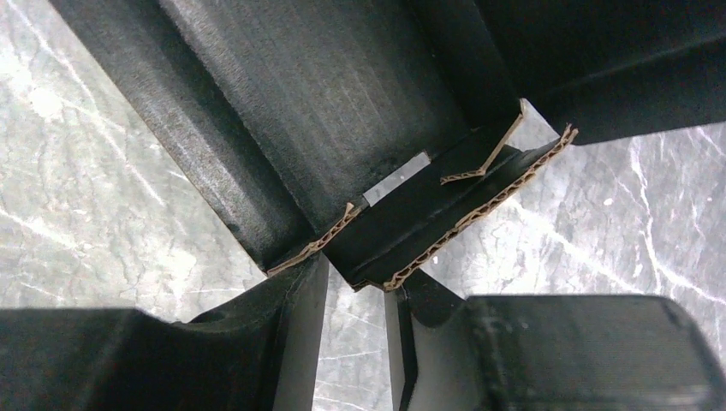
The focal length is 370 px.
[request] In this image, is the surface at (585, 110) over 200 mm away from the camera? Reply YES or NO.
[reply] NO.
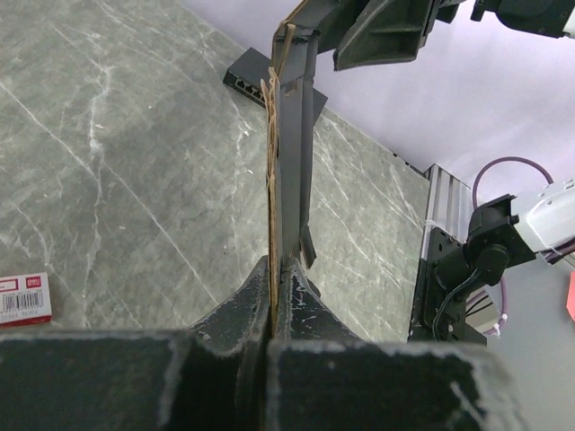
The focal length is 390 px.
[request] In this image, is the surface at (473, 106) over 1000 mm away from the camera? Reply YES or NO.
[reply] NO.
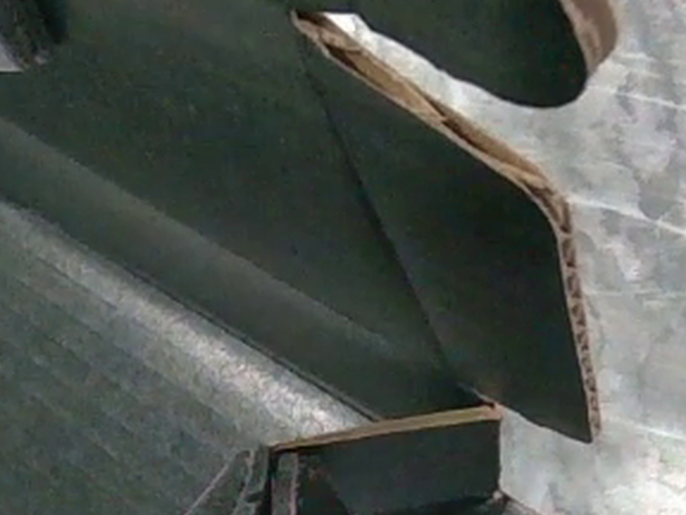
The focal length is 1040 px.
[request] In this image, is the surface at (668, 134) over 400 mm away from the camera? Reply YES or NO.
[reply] NO.
